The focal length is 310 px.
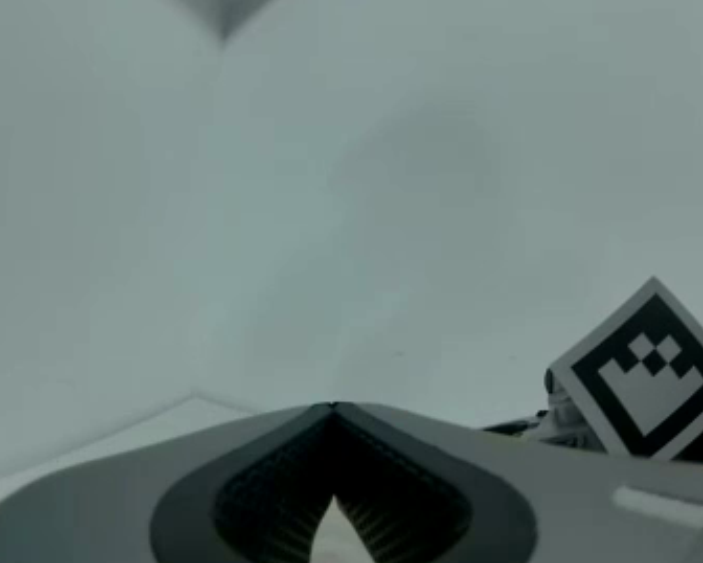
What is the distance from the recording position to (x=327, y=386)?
560mm

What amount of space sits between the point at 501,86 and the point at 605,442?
55.2cm

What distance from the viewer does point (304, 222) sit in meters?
0.56

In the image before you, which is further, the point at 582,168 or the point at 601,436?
the point at 582,168

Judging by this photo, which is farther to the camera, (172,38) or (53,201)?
(172,38)

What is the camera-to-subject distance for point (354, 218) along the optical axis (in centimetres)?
53.6

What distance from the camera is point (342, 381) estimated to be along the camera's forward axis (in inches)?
21.76

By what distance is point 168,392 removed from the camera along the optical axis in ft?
1.86

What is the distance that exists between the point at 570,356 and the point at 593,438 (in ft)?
0.12

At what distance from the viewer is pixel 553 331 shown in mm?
462

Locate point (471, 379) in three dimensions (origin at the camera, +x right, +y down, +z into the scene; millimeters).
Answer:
(198, 164, 499)

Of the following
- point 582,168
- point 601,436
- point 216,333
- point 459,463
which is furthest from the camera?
point 216,333

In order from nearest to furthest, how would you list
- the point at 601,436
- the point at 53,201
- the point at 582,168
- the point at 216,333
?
the point at 601,436 < the point at 53,201 < the point at 582,168 < the point at 216,333

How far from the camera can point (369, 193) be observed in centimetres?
52.8

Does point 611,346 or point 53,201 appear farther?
point 53,201

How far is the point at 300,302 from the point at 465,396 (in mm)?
329

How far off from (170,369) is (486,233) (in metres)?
0.64

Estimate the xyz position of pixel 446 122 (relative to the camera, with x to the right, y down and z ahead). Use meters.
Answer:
(0.163, -0.267, 0.485)

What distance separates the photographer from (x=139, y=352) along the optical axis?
50.0cm

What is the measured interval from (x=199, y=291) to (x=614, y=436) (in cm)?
66.9

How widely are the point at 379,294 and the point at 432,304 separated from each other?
0.289ft

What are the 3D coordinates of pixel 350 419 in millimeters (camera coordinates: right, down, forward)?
(0, 45, 98)

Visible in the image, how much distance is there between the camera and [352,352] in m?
0.55
